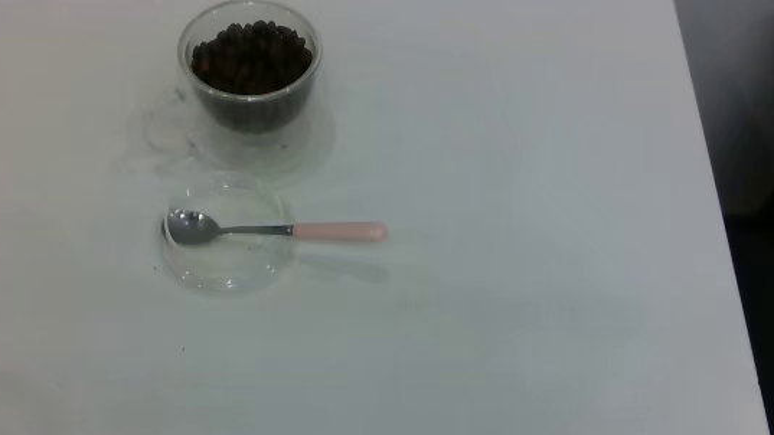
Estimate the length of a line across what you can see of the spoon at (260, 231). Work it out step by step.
Physical size ≈ 13.9 cm
Edges: (163, 225), (383, 240)
Apparent size = √((383 − 163)² + (240 − 225)²) = 221 px
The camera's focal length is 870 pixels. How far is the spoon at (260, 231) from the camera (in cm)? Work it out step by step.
Depth = focal length × physical size ÷ apparent size = 870 × 13.9 ÷ 221 = 54.7 cm
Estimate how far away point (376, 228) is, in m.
0.557
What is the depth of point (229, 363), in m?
0.516
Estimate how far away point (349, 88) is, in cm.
62.4
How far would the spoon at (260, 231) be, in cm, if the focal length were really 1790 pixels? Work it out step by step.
Depth = focal length × physical size ÷ apparent size = 1790 × 13.9 ÷ 221 = 112.6 cm
